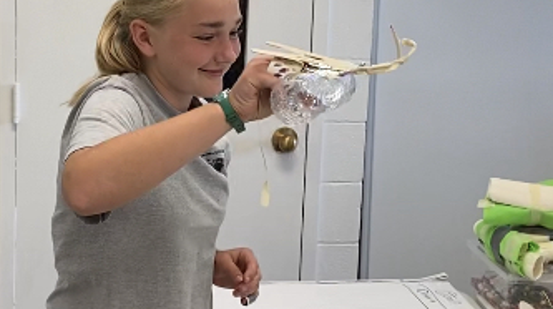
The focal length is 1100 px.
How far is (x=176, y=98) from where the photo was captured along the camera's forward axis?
1793 millimetres

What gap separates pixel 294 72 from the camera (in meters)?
1.66

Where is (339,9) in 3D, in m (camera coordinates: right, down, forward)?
(0.20, -0.47, 3.52)

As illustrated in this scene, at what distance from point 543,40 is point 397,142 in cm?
62

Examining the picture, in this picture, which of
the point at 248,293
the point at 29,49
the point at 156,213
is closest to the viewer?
the point at 156,213

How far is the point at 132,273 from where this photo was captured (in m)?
1.68

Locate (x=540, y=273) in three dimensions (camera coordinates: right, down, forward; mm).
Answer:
(577, 259, 2416)

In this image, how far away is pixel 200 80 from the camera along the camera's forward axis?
174 centimetres

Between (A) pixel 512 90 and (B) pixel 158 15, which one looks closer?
(B) pixel 158 15

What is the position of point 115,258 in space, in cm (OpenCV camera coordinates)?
(-24, 16, 166)

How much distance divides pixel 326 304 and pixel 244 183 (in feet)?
3.25

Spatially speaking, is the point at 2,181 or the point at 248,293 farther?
the point at 2,181

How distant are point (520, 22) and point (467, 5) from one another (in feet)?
0.65

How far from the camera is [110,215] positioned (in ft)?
5.39

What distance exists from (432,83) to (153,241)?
2243mm

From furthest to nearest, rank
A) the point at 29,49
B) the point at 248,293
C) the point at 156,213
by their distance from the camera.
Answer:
the point at 29,49 > the point at 248,293 > the point at 156,213

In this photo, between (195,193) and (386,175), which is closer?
(195,193)

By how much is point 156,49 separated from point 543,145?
2.41m

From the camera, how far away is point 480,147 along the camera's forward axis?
3.83m

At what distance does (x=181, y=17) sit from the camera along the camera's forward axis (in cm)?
171

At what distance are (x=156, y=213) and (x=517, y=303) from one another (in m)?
1.17

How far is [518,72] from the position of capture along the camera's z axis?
12.5 ft

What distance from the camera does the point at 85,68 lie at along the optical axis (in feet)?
11.1
